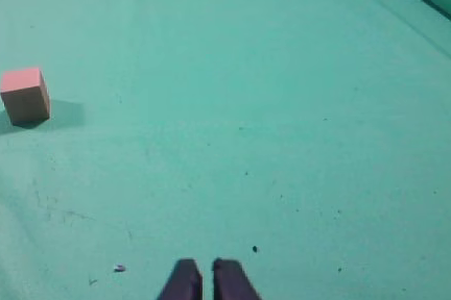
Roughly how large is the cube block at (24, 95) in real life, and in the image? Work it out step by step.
Actual span ≈ 4.1 cm
Endpoints: (21, 70), (28, 122)
Span in the image = √((28 - 21)² + (122 - 70)²) = 52 px
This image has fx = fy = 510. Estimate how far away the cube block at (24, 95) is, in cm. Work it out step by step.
Depth = focal length × actual span / span in the image = 510 × 4.1 / 52 = 40.2 cm
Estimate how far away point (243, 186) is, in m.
0.330
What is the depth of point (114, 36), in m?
0.512
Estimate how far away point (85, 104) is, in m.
0.420
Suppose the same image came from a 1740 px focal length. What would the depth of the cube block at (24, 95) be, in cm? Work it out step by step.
Depth = focal length × actual span / span in the image = 1740 × 4.1 / 52 = 137.2 cm
